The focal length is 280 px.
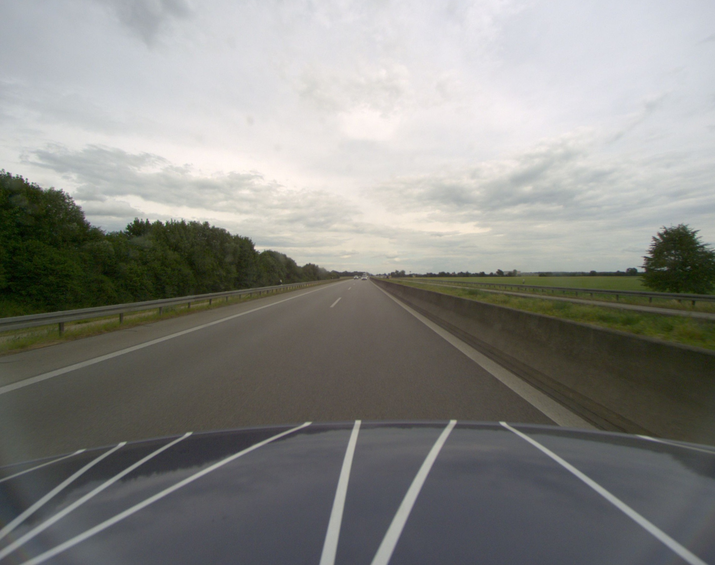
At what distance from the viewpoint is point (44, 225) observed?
31.7 m

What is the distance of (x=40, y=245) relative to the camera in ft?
93.5

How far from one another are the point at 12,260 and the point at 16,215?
7265 mm

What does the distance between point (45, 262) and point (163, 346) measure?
108ft

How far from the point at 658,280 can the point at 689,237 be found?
3966mm

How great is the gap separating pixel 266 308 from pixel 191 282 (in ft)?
132

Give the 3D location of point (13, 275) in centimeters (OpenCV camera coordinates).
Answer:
(-3199, -64, 2627)

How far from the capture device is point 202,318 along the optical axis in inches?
473

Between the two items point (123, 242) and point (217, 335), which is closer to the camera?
point (217, 335)

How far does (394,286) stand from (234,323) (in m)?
15.0

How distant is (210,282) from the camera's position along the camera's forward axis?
5413 centimetres

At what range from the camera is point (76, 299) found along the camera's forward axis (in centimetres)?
3079

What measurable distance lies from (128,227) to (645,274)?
225 feet

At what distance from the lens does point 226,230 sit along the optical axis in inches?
2430

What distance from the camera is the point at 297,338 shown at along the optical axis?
7677 mm

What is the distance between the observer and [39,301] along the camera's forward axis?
27.5 metres

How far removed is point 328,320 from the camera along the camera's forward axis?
416 inches

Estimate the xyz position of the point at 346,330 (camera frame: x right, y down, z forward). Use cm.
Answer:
(-33, 146, 862)

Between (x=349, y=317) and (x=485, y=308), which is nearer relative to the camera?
(x=485, y=308)

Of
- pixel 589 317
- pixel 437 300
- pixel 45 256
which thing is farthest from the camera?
pixel 45 256

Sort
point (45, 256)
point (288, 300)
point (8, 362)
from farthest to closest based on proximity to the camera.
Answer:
point (45, 256) > point (288, 300) > point (8, 362)

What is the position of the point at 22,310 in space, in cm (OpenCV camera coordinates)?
(-2980, 248, 2516)

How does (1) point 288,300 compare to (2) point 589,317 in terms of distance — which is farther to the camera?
(1) point 288,300
